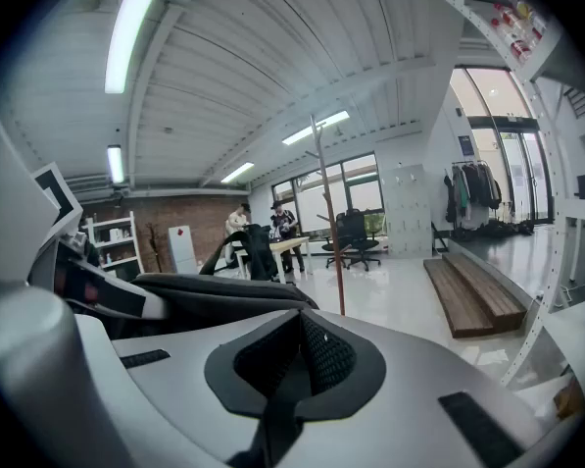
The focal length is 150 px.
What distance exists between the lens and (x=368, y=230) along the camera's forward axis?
3.400 meters

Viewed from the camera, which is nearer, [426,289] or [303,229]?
[426,289]

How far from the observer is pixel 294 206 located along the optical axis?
4.647 meters

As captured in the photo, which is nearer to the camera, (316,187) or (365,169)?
(365,169)

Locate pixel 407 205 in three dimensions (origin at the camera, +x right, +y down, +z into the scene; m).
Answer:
(2.139, -0.554, 2.315)

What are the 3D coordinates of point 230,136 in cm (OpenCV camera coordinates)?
(-112.1, -174.5, 231.5)

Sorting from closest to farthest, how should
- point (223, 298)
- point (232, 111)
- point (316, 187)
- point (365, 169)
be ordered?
point (223, 298), point (232, 111), point (365, 169), point (316, 187)

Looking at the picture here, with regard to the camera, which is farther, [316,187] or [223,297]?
[316,187]

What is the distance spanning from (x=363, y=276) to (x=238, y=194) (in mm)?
4440

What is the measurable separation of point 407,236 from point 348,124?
248.3 cm

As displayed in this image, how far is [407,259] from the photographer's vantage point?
2.361 metres

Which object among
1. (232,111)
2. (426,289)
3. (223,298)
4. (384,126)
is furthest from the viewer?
(384,126)

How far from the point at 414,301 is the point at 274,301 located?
1.833 meters

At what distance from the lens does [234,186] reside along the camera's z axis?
4790mm

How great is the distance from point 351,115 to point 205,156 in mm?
2972

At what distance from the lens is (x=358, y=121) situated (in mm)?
2309

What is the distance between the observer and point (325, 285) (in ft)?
7.144

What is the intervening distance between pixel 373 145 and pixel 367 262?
2661 mm

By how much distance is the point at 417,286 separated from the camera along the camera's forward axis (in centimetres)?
144.0

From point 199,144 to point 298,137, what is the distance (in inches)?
70.63

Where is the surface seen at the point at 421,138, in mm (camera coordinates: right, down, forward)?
(2682, -2048, 2164)

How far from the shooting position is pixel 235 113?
5.813 ft

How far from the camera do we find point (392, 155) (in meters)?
2.656
